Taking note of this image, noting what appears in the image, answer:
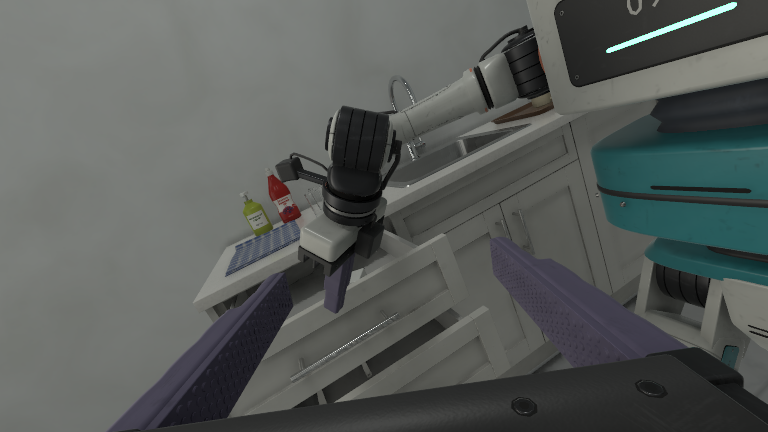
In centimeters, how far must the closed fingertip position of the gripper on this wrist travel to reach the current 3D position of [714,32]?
32.5

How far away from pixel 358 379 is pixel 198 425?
0.731 m

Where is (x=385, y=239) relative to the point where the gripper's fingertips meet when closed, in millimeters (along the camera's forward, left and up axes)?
(704, -1, -30)

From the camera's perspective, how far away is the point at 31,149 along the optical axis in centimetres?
110.8

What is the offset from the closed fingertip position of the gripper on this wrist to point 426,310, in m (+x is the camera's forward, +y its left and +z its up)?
(0.422, -0.079, -0.147)

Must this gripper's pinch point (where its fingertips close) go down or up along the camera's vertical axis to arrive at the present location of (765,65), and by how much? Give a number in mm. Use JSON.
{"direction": "up", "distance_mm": 150}

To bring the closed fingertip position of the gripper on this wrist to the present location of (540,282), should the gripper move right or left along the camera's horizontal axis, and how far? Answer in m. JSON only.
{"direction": "right", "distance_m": 0.061}

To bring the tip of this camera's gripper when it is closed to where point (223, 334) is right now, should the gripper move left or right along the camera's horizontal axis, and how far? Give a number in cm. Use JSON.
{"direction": "left", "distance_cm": 7.1}

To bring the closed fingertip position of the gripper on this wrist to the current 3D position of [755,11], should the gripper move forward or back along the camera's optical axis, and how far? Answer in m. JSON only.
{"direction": "forward", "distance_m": 0.031}

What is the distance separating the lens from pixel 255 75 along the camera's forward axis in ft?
4.279

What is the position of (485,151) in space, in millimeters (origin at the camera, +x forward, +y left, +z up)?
(1024, -321, 204)

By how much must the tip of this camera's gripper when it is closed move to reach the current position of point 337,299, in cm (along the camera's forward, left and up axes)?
(25.9, 7.0, -8.3)

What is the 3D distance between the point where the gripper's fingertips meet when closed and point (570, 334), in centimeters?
11.0

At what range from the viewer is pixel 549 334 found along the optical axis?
133 millimetres

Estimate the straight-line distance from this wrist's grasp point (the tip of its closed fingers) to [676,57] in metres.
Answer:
0.324

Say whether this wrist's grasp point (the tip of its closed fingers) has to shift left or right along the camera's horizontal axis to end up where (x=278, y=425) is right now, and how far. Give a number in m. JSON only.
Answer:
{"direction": "left", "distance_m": 0.026}

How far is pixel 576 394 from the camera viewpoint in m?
0.063

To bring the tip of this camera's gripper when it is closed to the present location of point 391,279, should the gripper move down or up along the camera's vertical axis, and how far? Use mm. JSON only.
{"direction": "down", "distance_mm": 80}

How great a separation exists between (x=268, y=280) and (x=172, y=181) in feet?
4.304

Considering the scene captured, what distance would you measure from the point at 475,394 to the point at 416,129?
0.550 m
